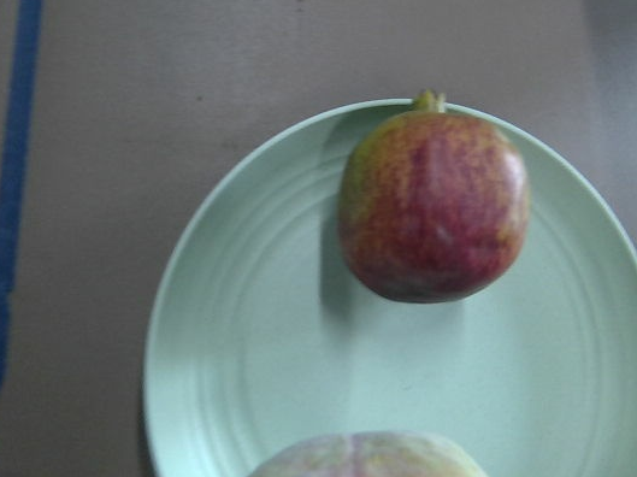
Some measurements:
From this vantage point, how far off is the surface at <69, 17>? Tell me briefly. The surface at <69, 17> is at a depth of 25.1 centimetres.
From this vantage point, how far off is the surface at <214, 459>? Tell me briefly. The surface at <214, 459> is at a depth of 22.1 centimetres.
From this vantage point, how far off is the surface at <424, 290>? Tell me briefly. The surface at <424, 290> is at a depth of 21.2 centimetres.
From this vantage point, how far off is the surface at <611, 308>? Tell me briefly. The surface at <611, 308> is at a depth of 26.7 centimetres.
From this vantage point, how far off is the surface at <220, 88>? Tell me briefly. The surface at <220, 88> is at a depth of 26.2 centimetres.
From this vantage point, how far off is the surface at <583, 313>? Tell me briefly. The surface at <583, 313> is at a depth of 26.9 centimetres.
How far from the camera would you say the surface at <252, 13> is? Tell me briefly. In this image, the depth of the surface at <252, 13> is roughly 27.2 centimetres.
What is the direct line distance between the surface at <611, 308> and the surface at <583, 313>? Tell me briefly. The 3D distance between the surface at <611, 308> and the surface at <583, 313> comes to 1.2 centimetres.
